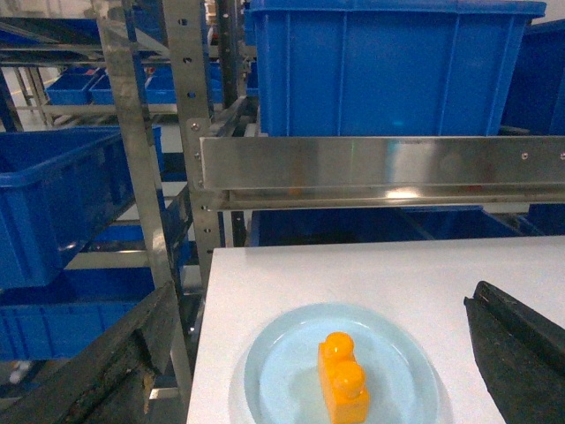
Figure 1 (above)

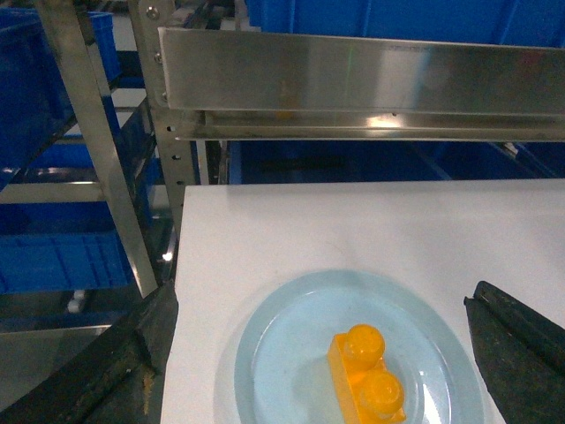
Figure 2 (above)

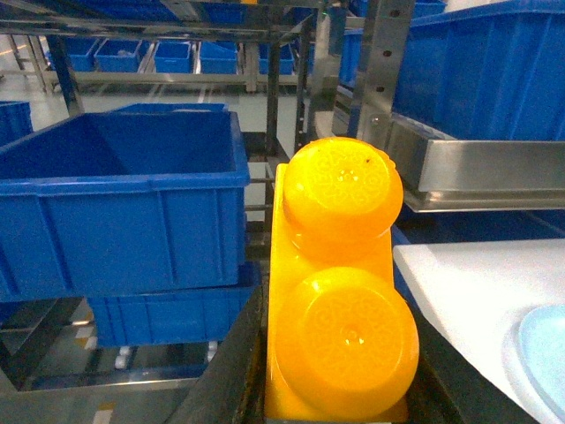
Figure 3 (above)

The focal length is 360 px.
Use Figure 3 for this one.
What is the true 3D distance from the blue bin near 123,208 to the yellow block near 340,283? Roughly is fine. Around 40 cm.
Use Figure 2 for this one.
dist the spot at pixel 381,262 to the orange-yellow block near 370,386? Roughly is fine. Around 16 cm.
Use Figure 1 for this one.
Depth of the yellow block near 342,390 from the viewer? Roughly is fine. Around 29 cm.
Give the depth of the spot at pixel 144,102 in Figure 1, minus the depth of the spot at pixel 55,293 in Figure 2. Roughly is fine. -39 cm.
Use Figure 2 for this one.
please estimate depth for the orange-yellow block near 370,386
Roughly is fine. Around 22 cm.
